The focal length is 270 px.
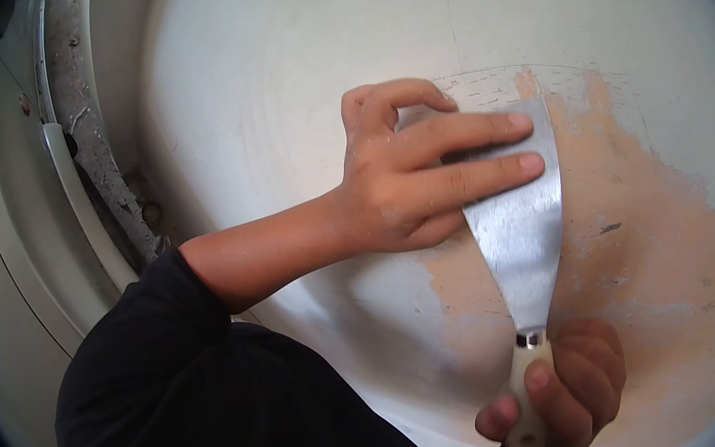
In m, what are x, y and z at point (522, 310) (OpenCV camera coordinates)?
(0.085, 0.045, 0.117)

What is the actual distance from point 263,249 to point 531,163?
0.211 metres

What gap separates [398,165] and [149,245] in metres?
1.484

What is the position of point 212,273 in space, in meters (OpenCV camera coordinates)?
(-0.137, 0.047, 0.229)

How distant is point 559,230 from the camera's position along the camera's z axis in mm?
108

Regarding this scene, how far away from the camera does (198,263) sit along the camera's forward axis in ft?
0.755

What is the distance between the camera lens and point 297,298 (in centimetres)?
61.2

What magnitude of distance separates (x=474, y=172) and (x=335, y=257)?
131 millimetres

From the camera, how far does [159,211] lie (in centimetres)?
113.6

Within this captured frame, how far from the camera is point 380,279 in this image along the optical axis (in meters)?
0.334

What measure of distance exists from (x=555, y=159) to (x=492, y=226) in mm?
51

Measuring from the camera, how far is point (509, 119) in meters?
0.117

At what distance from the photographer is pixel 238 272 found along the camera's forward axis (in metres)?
0.230

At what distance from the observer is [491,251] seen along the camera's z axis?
5.23 inches

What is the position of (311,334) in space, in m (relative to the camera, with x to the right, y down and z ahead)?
(-0.132, 0.315, 0.727)

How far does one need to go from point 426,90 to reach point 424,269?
0.599 ft

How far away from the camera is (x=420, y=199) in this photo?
137 millimetres
